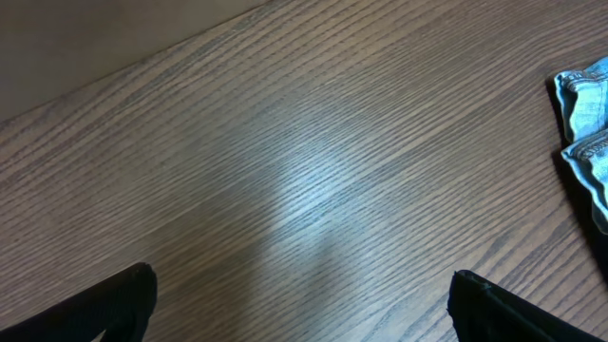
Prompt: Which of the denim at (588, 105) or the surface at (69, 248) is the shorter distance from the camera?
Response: the surface at (69, 248)

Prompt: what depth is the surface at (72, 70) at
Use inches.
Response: about 8.1 in

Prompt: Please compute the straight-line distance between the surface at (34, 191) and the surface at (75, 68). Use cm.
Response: about 9.3 cm

